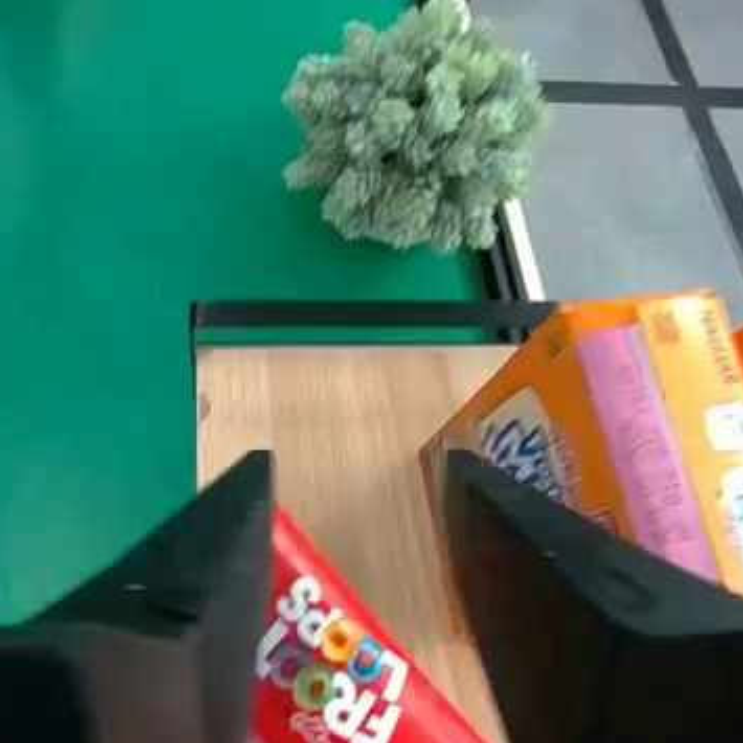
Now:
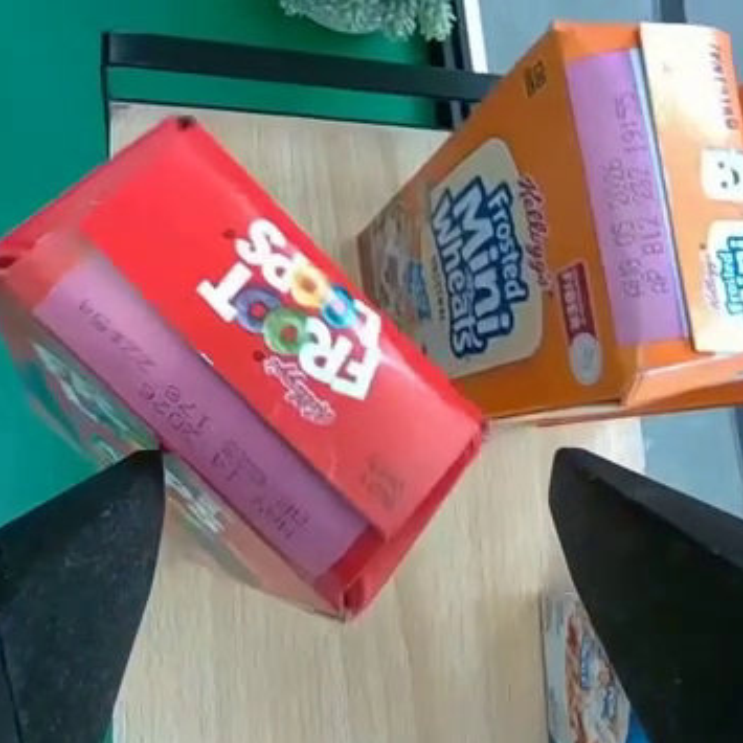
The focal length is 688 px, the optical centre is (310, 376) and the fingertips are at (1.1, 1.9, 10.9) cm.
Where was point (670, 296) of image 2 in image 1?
[696, 542]
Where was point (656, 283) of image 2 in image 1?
[680, 531]
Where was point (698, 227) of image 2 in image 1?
[712, 476]
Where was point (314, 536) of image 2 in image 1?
out of view
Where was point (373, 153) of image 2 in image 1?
[430, 377]
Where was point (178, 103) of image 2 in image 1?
[256, 343]
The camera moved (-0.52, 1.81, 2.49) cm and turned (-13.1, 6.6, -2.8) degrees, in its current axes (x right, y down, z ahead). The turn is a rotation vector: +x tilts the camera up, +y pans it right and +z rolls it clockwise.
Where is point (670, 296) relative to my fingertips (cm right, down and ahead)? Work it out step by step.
Same point in image 1: (696, 542)
Lens distortion: small
Corrected for the turn = (696, 542) rotated by (13.1, -6.6, 2.8) degrees = (584, 392)
Shift in y = 392 − 296 = 96 px
Pixels from centre = 392 − 376 = 16 px
Depth = (focal length × move down − pixels from centre × move ahead) ÷ shift = (688 × 1.81 − 16 × 2.49) ÷ 96 = (1245.28 − 39.84) ÷ 96 = 1205.44 ÷ 96 = 12.6 cm
Right of the camera = (x − centre x) × depth ÷ focal length = (670 − 310) × 12.6 ÷ 688 = 6.6 cm
Down from the camera = (y − centre y) × depth ÷ focal length = (296 − 376) × 12.6 ÷ 688 = -1.5 cm
Offset = (right, down, depth) − fingertips = (6.6, -1.5, 12.6) − (1.1, 1.9, 10.9) = (5.5, -3.4, 1.7) cm
Would the fingertips close on that exact spot? no
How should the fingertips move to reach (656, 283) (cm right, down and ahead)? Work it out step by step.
Same point in image 1: (680, 531)
Lens distortion: small
Corrected for the turn = (680, 531) rotated by (13.1, -6.6, 2.8) degrees = (572, 382)
Shift in y = 382 − 283 = 99 px
Pixels from centre = 382 − 376 = 6 px
Depth = (focal length × move down − pixels from centre × move ahead) ÷ shift = (688 × 1.81 − 6 × 2.49) ÷ 99 = (1245.28 − 14.94) ÷ 99 = 1230.34 ÷ 99 = 12.4 cm
Right of the camera = (x − centre x) × depth ÷ focal length = (656 − 310) × 12.4 ÷ 688 = 6.2 cm
Down from the camera = (y − centre y) × depth ÷ focal length = (283 − 376) × 12.4 ÷ 688 = -1.7 cm
Offset = (right, down, depth) − fingertips = (6.2, -1.7, 12.4) − (1.1, 1.9, 10.9) = (5.1, -3.6, 1.5) cm
Would the fingertips close on that exact spot? no
